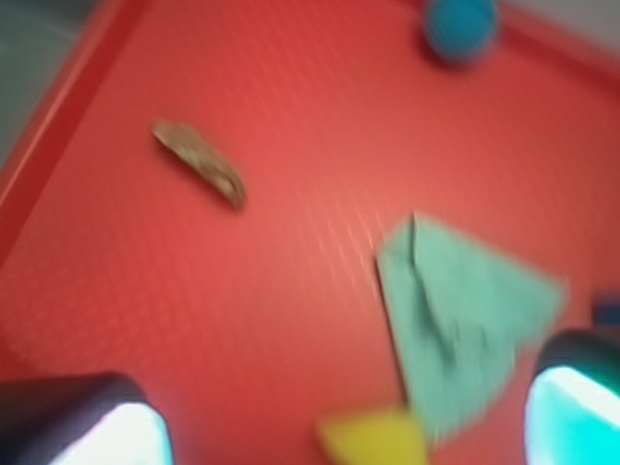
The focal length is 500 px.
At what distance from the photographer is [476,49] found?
0.263 metres

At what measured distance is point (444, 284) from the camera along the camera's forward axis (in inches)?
9.57

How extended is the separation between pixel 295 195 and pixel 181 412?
0.120m

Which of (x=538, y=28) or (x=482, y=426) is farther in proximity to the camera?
(x=538, y=28)

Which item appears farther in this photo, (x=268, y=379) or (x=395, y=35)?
(x=395, y=35)

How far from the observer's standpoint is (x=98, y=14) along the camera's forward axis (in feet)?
0.888

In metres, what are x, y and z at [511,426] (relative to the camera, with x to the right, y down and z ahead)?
(0.100, 0.097, 0.240)

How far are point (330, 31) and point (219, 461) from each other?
9.23 inches

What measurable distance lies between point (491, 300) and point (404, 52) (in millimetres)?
148

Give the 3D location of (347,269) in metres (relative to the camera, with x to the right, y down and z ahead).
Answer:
(0.019, 0.019, 0.257)

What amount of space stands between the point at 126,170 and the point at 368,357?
0.514ft

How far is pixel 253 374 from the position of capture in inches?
9.66

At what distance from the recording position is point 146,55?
0.280 metres

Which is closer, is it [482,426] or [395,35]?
[482,426]

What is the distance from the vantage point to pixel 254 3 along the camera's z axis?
28.7 centimetres

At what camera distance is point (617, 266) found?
0.851ft

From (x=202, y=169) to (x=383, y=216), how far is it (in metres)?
0.094

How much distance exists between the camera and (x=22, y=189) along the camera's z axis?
256 millimetres

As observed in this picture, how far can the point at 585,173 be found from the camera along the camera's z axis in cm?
27.0

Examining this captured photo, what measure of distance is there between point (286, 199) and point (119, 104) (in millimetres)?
104

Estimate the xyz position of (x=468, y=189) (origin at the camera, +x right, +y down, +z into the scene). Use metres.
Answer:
(0.086, -0.024, 0.267)
